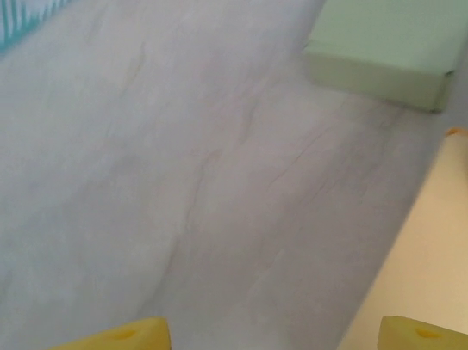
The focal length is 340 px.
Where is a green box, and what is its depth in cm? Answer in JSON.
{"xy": [393, 51], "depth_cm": 23.1}
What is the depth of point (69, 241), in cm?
28.8
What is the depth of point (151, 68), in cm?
32.4
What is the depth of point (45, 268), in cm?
28.5
